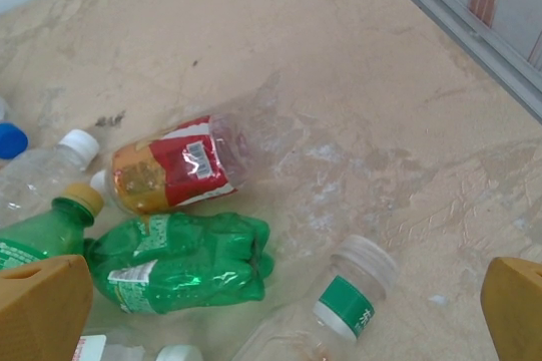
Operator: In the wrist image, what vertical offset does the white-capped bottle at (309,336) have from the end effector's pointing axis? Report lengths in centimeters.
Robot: down: 11.8
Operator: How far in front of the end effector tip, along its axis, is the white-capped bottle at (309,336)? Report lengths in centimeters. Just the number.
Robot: 6.9
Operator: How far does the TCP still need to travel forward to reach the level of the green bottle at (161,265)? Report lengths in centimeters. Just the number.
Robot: 11.6
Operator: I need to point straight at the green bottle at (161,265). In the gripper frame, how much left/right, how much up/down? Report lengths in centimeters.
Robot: left: 7.9, down: 11.5
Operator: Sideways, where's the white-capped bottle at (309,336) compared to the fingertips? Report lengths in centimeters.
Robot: right: 1.2
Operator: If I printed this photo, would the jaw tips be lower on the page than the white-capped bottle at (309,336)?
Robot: no
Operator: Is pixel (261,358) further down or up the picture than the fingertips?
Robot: down
